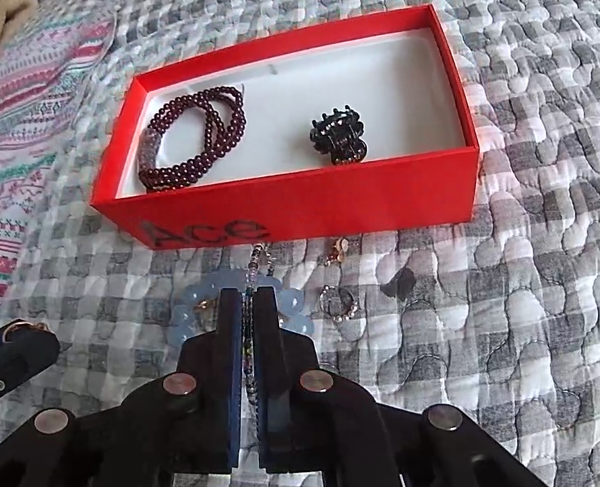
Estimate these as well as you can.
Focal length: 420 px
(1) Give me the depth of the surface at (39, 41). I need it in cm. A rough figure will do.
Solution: 52
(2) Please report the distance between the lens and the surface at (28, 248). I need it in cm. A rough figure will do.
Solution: 28
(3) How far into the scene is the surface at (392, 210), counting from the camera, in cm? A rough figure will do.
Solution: 18
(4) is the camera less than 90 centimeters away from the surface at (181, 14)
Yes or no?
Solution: Yes.
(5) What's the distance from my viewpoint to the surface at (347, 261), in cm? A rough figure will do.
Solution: 20
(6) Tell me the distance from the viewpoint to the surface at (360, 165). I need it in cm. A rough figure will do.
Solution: 15
